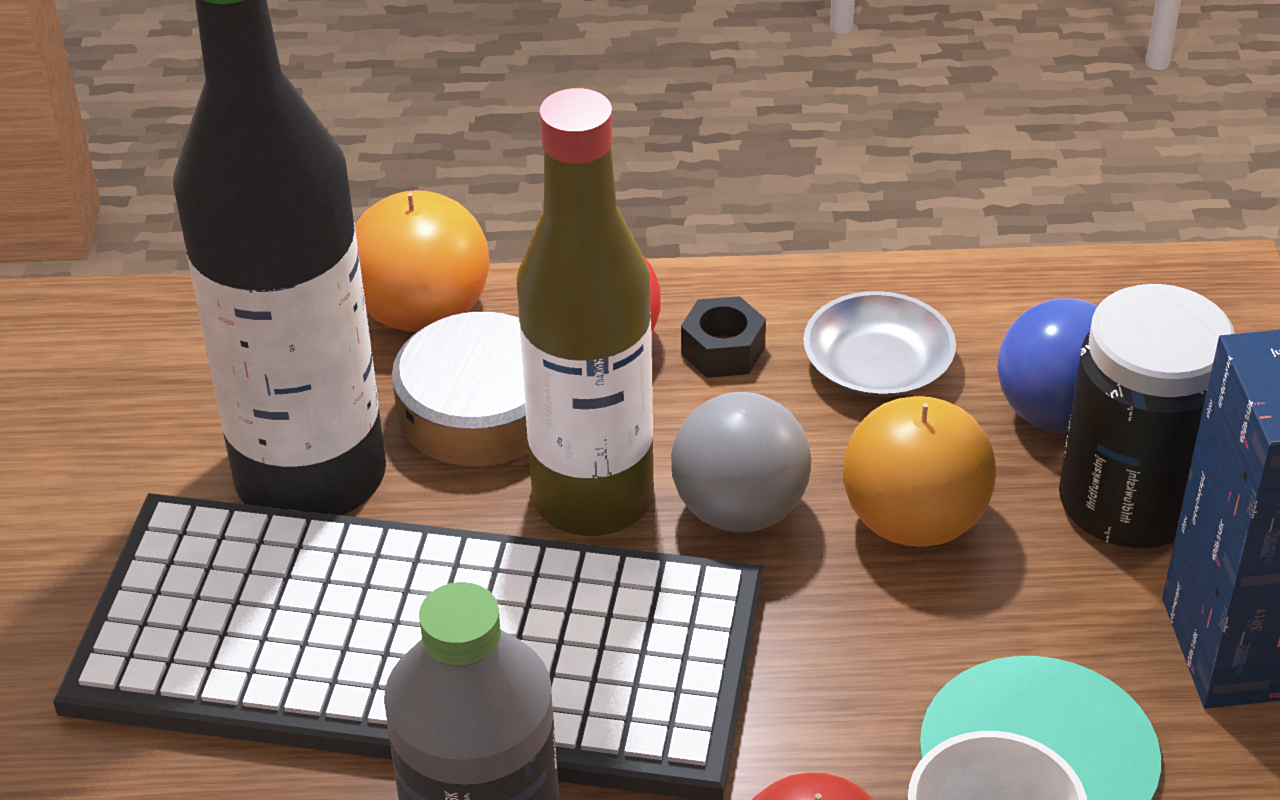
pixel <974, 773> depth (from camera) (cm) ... 89
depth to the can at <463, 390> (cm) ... 111
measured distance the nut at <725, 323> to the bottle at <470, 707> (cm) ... 38
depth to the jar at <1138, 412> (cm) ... 101
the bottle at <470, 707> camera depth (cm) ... 85
